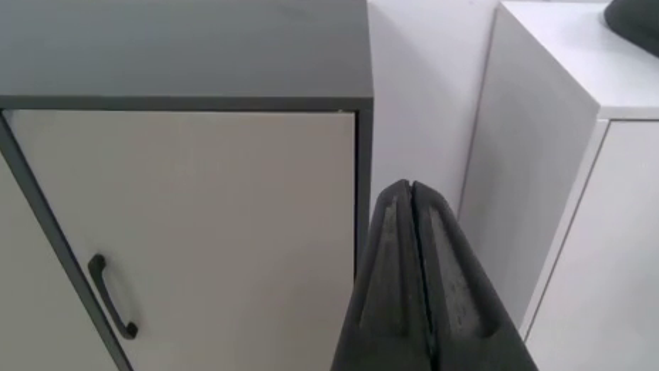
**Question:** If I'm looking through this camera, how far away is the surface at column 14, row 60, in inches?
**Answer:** 15.0 in

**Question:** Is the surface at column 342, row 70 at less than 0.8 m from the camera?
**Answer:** Yes

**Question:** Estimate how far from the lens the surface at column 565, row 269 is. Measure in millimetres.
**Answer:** 387 mm

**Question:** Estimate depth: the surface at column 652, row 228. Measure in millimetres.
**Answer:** 359 mm

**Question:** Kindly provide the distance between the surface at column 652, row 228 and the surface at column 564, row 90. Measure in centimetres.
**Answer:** 13.4 cm

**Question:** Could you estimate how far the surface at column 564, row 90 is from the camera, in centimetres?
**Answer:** 36.0 cm

